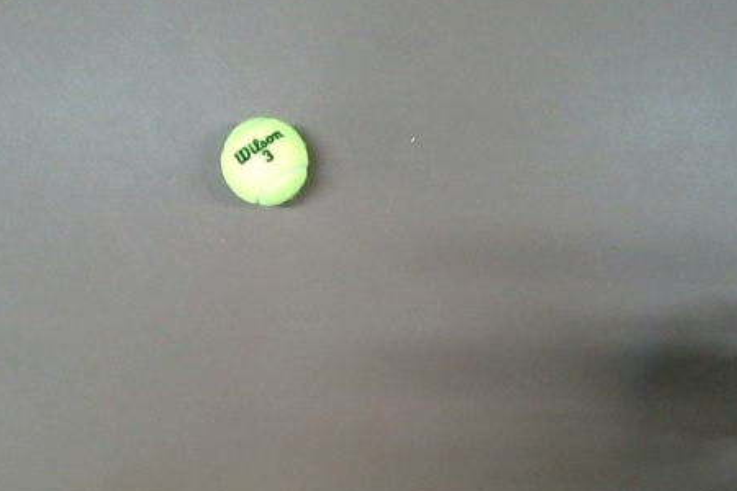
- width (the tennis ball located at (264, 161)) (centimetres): 6.7
